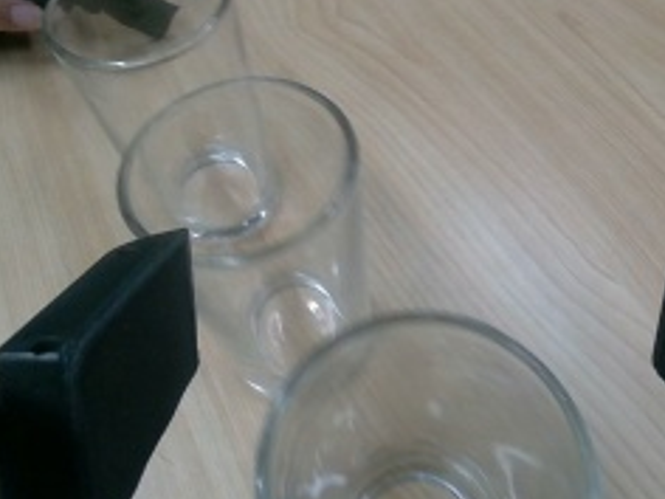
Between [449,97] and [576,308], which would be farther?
[449,97]

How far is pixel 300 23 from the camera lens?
1.180 feet

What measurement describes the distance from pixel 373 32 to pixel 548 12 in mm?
101

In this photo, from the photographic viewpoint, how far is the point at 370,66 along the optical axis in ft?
1.094

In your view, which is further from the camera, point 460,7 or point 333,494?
point 460,7

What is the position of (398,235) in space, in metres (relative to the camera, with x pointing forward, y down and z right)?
(0.272, -0.006, 0.030)

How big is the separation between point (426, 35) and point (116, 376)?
12.30 inches

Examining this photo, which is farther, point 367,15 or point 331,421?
point 367,15

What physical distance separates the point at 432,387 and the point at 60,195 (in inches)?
8.04

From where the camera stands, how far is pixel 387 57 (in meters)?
0.336

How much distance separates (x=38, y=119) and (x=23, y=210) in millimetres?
62

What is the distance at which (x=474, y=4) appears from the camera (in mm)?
353

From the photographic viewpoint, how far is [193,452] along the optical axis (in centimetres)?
23.0

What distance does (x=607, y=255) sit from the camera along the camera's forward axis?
0.837 ft

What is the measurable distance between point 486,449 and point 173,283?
16.2 cm

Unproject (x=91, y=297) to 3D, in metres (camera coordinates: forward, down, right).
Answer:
(0.077, 0.006, -0.029)

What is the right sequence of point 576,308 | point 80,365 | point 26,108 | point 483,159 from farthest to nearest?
1. point 26,108
2. point 483,159
3. point 576,308
4. point 80,365

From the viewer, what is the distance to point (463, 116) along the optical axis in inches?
12.05

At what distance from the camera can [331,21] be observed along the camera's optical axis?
35.8 cm

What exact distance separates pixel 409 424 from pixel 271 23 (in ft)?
0.827

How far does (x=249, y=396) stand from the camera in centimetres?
23.8

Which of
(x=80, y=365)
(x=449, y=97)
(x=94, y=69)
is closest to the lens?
(x=80, y=365)

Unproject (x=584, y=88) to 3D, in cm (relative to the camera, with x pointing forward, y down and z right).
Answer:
(30.8, -8.3, 13.1)
